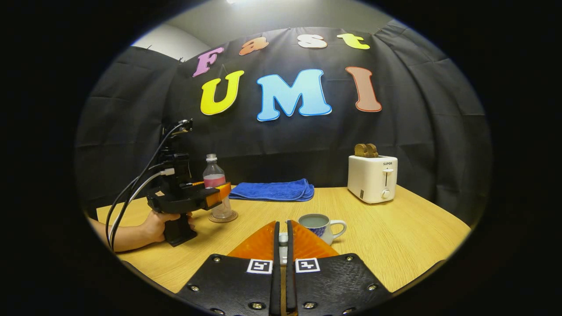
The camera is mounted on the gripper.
For this image, is the point @ (283, 238) less than 0.2 m away from the camera? Answer yes or no.
Answer: yes
distance from the point @ (283, 238) to the point at (252, 198)?
Answer: 0.426 m
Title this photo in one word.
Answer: Tabletop
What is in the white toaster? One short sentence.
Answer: Browned bread is in the white toaster.
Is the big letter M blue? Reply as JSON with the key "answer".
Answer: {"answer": "yes"}
